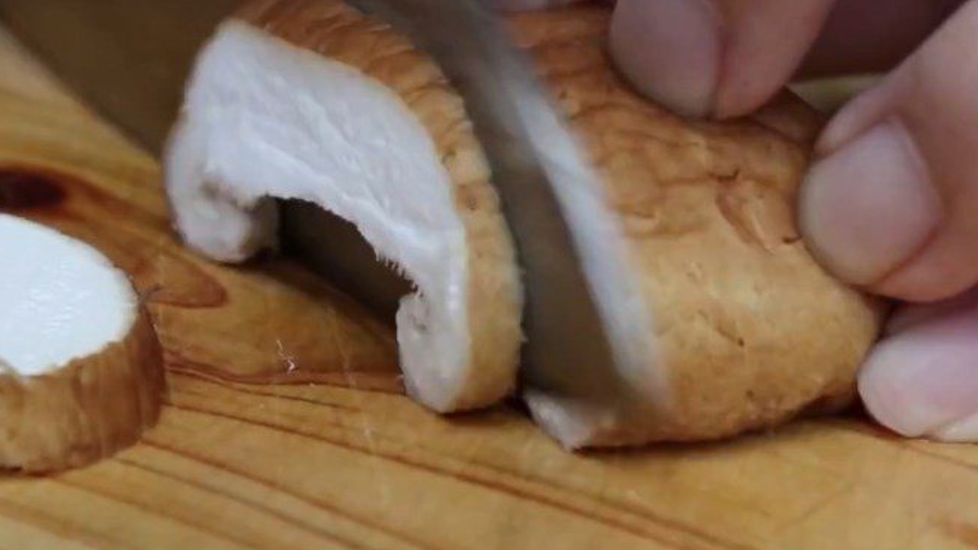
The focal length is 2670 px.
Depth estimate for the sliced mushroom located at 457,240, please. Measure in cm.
21.2 cm
